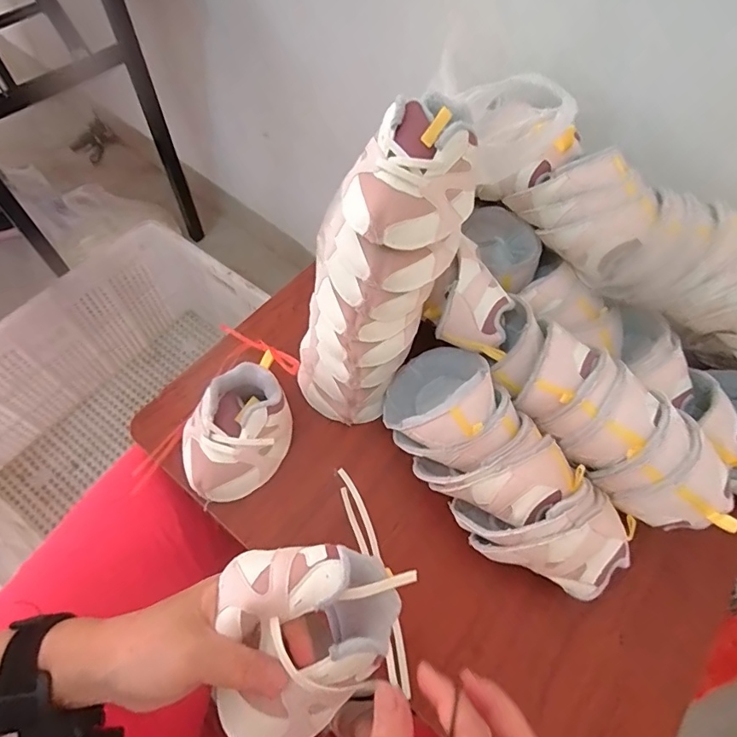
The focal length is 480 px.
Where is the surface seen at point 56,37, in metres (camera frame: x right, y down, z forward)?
(-0.569, -0.604, 0.868)

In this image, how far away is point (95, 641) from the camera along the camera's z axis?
274 mm

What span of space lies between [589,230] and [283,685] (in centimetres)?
47.0

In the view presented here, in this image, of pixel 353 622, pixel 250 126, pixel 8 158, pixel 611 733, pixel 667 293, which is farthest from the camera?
pixel 8 158

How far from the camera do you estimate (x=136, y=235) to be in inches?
37.39

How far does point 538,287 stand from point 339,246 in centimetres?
23.9

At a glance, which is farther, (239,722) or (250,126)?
(250,126)

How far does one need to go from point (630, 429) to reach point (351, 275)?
27.8cm

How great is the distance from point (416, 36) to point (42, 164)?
1211 millimetres

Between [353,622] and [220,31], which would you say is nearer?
[353,622]

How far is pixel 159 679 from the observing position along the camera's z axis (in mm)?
257

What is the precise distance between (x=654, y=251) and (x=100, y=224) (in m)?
1.25

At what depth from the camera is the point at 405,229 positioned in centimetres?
37.1

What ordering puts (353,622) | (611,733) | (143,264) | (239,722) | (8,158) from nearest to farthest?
1. (239,722)
2. (353,622)
3. (611,733)
4. (143,264)
5. (8,158)

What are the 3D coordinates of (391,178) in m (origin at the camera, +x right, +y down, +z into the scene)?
(0.018, -0.147, 0.367)

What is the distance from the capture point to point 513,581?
0.46m

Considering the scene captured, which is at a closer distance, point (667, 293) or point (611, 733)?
point (611, 733)

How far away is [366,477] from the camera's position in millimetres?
498

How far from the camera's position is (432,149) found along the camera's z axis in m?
0.36

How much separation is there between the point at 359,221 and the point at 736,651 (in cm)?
89.2

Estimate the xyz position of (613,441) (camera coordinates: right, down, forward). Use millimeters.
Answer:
(218, 65, 423)

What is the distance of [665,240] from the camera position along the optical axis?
44.7 cm

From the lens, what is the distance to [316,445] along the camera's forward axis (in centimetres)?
51.5
